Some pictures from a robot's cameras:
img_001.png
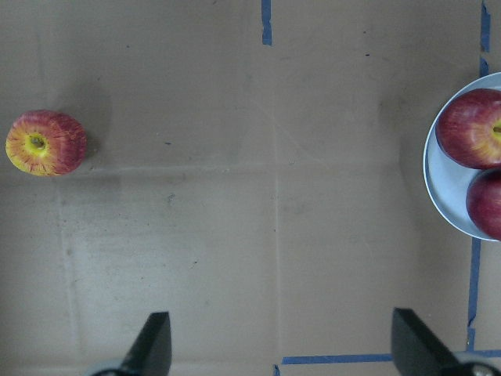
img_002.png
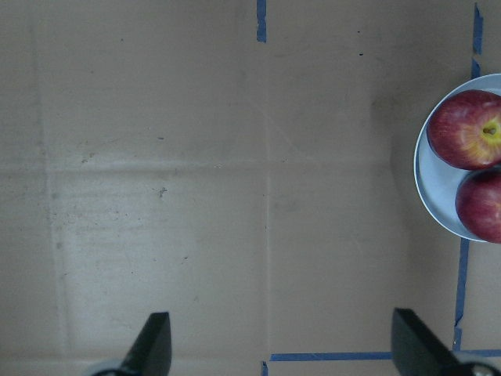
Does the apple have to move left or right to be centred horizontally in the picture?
left
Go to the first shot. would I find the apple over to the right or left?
left
